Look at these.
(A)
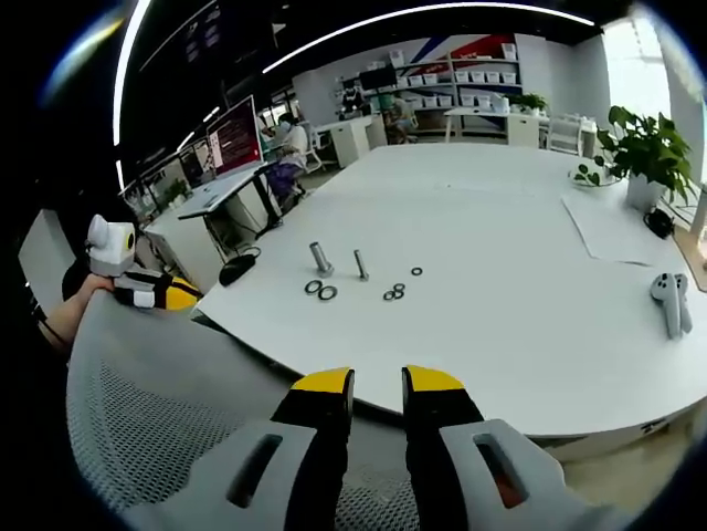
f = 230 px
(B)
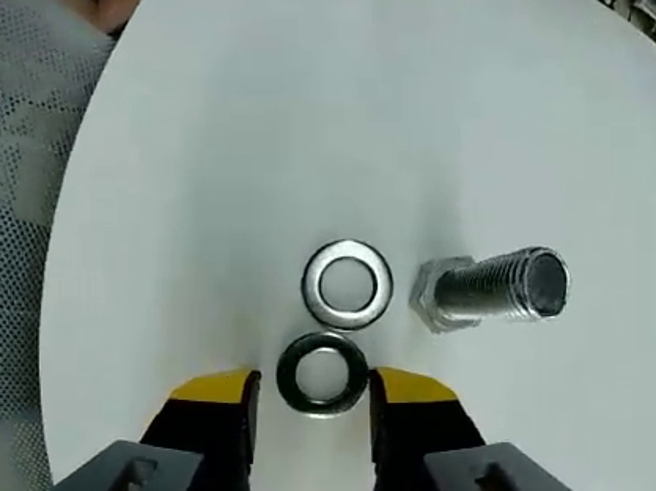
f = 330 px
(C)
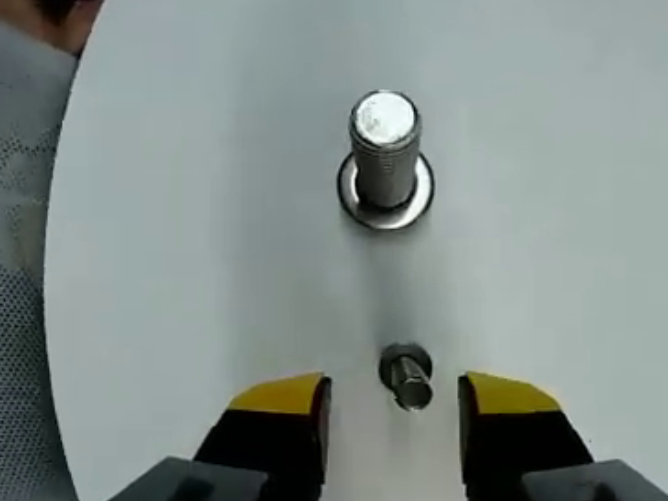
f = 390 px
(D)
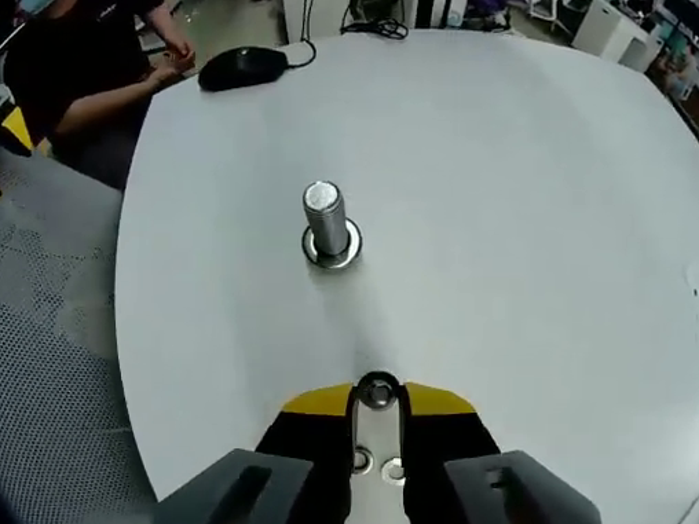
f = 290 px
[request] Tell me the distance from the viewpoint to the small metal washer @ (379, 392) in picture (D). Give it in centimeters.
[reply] 12.0cm.
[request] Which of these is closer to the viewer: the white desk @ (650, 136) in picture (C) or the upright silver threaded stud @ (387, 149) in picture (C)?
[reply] The upright silver threaded stud.
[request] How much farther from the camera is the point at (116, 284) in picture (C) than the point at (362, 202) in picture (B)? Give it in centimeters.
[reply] 3.1cm.
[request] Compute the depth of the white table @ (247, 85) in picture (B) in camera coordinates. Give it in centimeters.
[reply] 15.0cm.
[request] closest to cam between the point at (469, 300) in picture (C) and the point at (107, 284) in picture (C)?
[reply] The point at (469, 300) in picture (C).
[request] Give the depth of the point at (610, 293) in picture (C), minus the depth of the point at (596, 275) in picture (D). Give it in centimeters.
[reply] -3.8cm.
